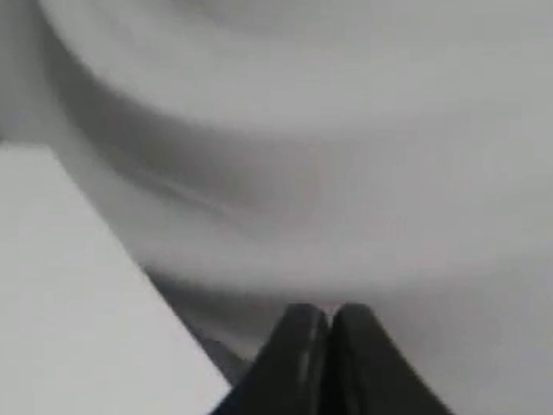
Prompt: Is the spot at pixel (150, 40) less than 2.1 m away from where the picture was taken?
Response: yes

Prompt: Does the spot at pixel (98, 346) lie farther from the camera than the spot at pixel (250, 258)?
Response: no

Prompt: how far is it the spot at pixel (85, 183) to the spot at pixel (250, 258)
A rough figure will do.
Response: 0.25 m

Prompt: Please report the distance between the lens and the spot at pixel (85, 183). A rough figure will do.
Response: 0.99 m

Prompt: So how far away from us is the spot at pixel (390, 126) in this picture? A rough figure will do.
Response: 0.78 m

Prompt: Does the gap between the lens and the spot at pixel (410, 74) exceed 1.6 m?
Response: no

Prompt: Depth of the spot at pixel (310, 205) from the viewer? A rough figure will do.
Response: 0.84 m

